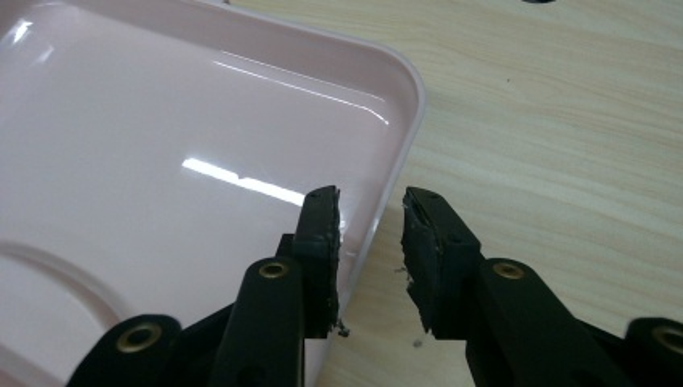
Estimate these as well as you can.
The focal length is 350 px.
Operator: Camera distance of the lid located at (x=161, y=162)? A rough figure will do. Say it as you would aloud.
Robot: Twenty-one centimetres.
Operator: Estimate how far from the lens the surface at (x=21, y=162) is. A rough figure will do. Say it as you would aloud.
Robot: Twenty-one centimetres.
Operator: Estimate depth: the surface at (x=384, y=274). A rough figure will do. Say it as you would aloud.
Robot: Twenty-one centimetres.
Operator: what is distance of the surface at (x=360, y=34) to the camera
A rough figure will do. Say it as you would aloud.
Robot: Twenty-five centimetres.
